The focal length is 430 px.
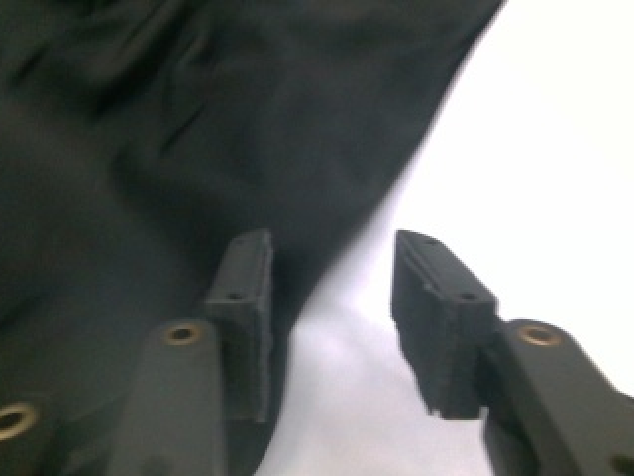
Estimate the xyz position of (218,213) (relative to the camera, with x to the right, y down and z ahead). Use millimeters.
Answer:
(-33, -8, 144)

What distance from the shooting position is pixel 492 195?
15.9cm

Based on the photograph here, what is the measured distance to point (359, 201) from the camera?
14.8 cm

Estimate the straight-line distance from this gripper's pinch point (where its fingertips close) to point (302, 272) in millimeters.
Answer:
24

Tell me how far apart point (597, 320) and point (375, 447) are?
78mm

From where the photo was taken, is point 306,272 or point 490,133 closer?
point 306,272

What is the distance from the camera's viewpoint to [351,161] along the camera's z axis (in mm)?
161

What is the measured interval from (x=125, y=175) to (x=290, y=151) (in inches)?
2.43

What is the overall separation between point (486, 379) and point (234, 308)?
42 millimetres

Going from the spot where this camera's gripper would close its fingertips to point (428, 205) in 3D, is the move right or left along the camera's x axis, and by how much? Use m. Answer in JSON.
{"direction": "right", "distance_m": 0.037}

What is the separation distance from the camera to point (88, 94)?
173 millimetres

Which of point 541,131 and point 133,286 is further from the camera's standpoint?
point 541,131

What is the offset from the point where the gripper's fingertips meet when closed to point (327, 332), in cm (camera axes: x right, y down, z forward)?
(0.0, 2.1, 1.1)

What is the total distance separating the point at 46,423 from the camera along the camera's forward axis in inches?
2.05

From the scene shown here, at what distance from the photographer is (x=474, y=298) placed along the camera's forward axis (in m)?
0.07

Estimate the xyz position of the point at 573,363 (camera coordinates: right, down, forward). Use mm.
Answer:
(36, 18, 63)

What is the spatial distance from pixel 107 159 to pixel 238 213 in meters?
0.06

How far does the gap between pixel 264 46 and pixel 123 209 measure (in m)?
0.10

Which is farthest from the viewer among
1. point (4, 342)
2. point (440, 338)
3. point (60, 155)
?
point (60, 155)

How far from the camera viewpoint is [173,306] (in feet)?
0.40

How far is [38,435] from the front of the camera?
0.166 feet

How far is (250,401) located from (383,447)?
6.4cm

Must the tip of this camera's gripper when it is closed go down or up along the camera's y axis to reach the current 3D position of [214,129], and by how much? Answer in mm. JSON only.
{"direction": "up", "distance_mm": 49}

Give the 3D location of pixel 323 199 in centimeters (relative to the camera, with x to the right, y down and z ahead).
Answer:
(0.2, -1.3, 14.7)

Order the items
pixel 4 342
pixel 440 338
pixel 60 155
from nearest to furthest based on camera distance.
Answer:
pixel 440 338
pixel 4 342
pixel 60 155

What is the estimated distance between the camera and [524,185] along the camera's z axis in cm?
16.1

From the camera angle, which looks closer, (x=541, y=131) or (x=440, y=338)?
(x=440, y=338)
